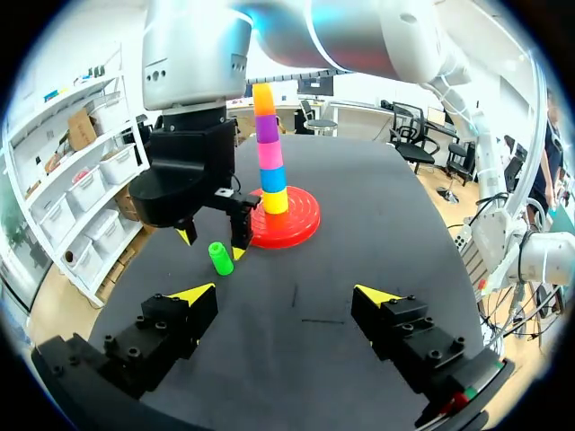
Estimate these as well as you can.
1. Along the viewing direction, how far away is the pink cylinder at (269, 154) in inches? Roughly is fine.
Approx. 11in.
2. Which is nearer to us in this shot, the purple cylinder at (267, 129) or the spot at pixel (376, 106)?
The purple cylinder at (267, 129).
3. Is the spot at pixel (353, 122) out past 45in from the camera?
Yes.
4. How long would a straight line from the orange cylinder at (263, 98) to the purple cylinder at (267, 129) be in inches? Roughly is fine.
Approx. 2in.
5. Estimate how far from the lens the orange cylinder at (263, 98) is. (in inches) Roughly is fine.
Approx. 9in.
